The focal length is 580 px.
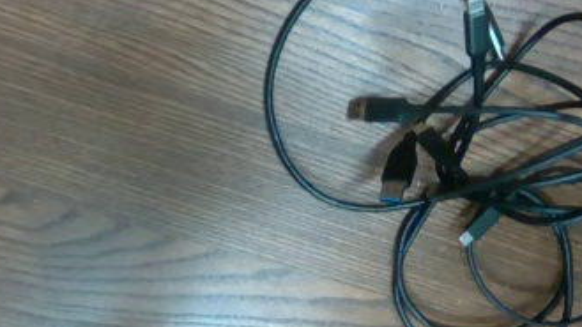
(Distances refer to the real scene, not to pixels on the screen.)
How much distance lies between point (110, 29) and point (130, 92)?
3.8cm

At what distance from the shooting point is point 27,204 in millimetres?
352

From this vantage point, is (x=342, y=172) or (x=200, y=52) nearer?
(x=200, y=52)

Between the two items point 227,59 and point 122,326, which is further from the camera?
point 122,326

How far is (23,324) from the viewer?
367mm

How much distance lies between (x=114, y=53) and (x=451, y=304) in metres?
0.27

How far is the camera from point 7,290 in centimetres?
36.2

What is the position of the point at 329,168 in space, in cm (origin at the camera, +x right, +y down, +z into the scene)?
(2.4, 0.4, 36.3)

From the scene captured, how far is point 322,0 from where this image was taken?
343 mm

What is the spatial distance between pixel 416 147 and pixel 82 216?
0.705ft

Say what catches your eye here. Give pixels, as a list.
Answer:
- cables (471, 152)

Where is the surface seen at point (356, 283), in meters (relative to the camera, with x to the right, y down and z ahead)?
(0.043, 0.080, 0.382)

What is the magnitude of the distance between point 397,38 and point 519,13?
0.07m

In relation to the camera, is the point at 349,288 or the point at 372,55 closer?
the point at 372,55

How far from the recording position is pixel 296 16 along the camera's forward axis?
342 mm

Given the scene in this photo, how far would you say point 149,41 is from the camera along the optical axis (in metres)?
0.34

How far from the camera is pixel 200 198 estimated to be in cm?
36.0

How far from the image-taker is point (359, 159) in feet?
1.19
